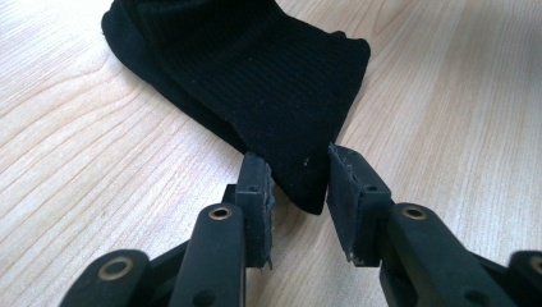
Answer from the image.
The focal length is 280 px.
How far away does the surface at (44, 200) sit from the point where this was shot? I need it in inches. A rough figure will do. approximately 5 inches
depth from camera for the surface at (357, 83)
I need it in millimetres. approximately 150 millimetres
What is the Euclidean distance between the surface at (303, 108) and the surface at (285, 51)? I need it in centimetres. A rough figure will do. approximately 5 centimetres
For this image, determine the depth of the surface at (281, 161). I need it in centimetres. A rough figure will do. approximately 10 centimetres
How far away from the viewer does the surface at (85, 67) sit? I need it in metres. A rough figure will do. approximately 0.15 metres
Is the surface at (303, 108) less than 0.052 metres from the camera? no
